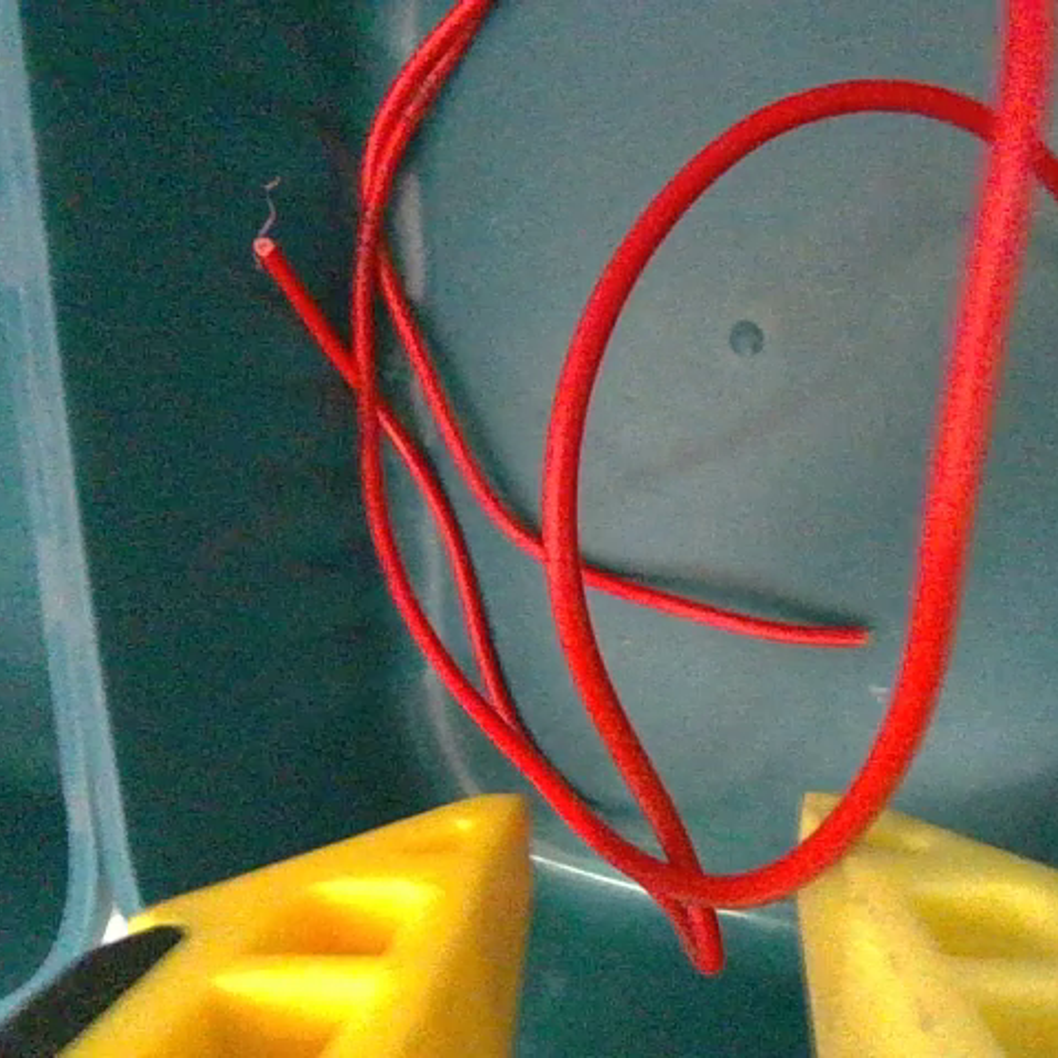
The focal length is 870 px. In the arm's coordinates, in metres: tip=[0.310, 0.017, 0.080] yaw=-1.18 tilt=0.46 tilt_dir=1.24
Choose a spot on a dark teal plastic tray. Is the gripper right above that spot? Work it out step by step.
Dark teal plastic tray: pixel (195, 695)
Spot straight below the gripper: (786, 666)
Offset right in the image ≈ -0.085 m
Offset up in the image ≈ -0.001 m
Image right, in the arm's axes = (cos(yaw), sin(yaw)) = (cos(-1.18), sin(-1.18)) = (0.381, -0.925)
Image up, in the arm's axes = (-sin(yaw), cos(yaw)) = (0.925, 0.381)
Move = offset right × image right + offset up × image up = -0.085 × (0.381, -0.925) + (-0.001) × (0.925, 0.381) = (-0.033, 0.078) m
Goal = tip + move = (0.310, 0.017) + (-0.033, 0.078) = (0.277, 0.095) m
Distance to move = √((-0.033)² + 0.078²) = 0.085 m
Lined up (within 0.02 m)? 0.085 ≥ 0.02, so no
